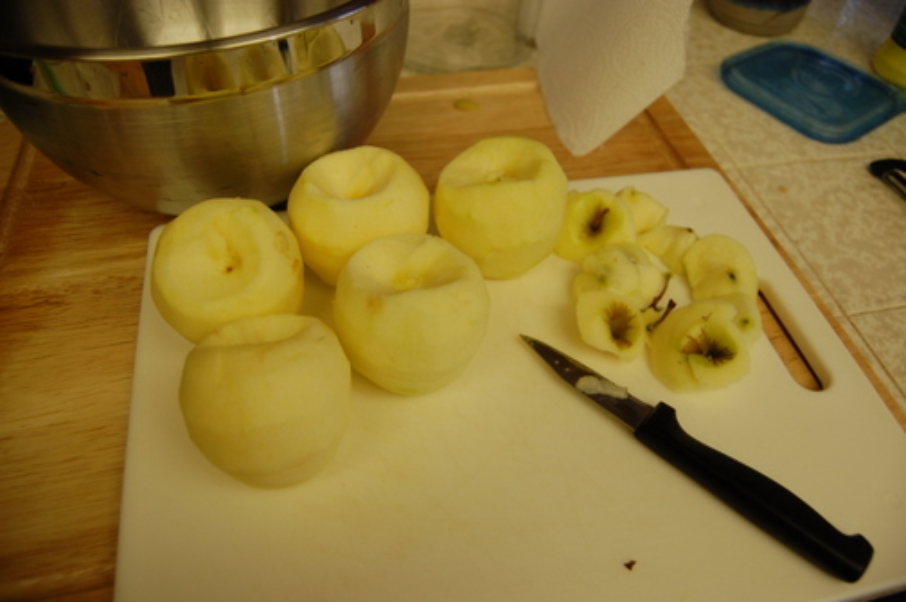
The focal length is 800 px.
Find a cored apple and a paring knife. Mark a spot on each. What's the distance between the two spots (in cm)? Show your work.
Cored apple: at (266, 398), depth ≈ 30.8 cm
Paring knife: at (719, 471), depth ≈ 34.8 cm
Offset across the image ≈ 19.2 cm
Depth offset = 34.8 − 30.8 = 4.0 cm
Distance = √(offset across the image² + depth offset²) = √(19.2² + 4.0²) = 19.6 cm
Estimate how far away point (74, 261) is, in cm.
44.5
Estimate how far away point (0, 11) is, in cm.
42.5
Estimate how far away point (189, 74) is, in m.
0.345
